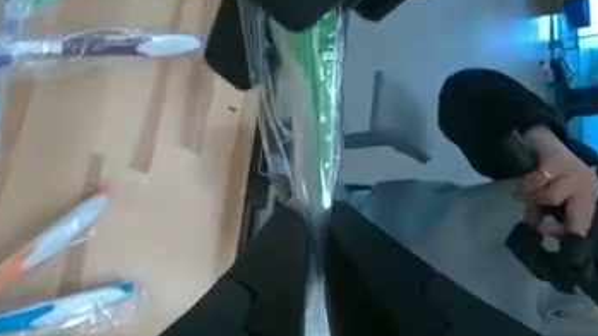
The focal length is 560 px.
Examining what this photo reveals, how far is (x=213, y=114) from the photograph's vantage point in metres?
0.389

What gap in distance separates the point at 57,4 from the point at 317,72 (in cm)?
23.9

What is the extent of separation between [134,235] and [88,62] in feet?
0.341

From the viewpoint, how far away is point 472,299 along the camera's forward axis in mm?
71

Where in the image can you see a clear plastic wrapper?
(304, 88)

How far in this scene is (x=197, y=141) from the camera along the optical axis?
1.232 ft

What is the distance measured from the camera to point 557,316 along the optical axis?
0.738 metres

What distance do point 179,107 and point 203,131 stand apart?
1.07 inches

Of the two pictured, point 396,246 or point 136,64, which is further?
point 136,64

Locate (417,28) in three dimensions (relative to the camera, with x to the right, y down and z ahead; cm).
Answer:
(62.7, -74.9, 295.8)

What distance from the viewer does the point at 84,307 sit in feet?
0.937

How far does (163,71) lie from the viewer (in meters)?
0.349

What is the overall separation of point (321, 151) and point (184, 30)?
295 mm

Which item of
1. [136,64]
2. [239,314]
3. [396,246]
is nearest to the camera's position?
[239,314]

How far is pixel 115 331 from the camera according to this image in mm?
313

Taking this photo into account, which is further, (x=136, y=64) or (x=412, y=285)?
(x=136, y=64)

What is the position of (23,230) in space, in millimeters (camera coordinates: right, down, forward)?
(-135, 31, 266)

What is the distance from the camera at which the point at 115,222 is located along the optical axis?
0.314 metres
